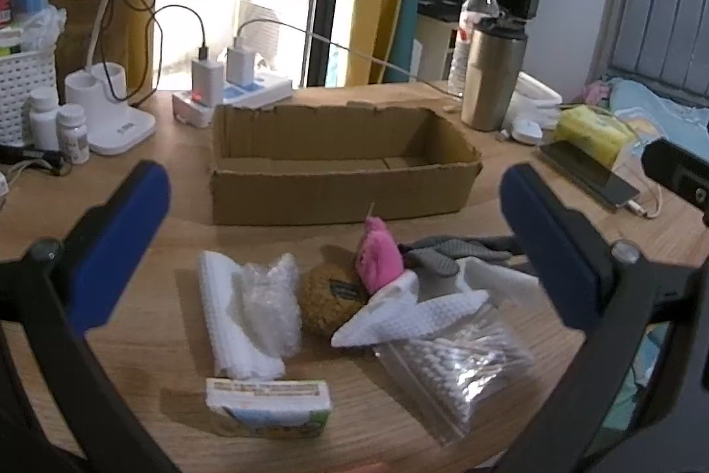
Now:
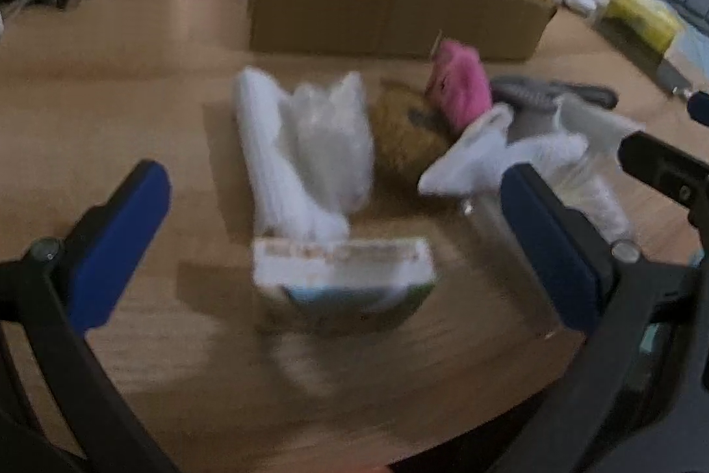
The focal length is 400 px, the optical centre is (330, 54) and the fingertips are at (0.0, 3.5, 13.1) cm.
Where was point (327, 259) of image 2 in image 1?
[255, 392]
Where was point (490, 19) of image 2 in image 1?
[419, 184]
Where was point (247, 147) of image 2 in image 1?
[207, 312]
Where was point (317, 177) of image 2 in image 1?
[258, 335]
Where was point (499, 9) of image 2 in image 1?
[425, 176]
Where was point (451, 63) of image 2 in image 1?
[366, 242]
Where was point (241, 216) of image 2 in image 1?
[205, 360]
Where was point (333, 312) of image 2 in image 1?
[263, 425]
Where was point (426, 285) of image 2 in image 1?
[324, 411]
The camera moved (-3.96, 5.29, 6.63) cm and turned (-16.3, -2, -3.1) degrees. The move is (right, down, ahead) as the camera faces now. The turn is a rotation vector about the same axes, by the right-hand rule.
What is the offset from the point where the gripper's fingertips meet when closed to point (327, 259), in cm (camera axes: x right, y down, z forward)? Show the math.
Match in image 1: (255, 392)
Lens distortion: too large to triangulate
Depth by eye ~ 12.4 cm
Right of the camera ~ -0.1 cm
Down from the camera ~ 7.0 cm
Offset = (right, down, depth) - fingertips = (-0.1, 7.0, 12.4) - (0.0, 3.5, 13.1) = (-0.1, 3.5, -0.7) cm
Between the fingers? no
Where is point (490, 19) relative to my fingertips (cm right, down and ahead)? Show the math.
Match in image 1: (419, 184)
Lens distortion: too large to triangulate
Depth by eye ~ 30.2 cm
Right of the camera ~ 12.9 cm
Down from the camera ~ -2.8 cm
Offset = (right, down, depth) - fingertips = (12.9, -2.8, 30.2) - (0.0, 3.5, 13.1) = (12.9, -6.3, 17.1) cm
Between the fingers? no
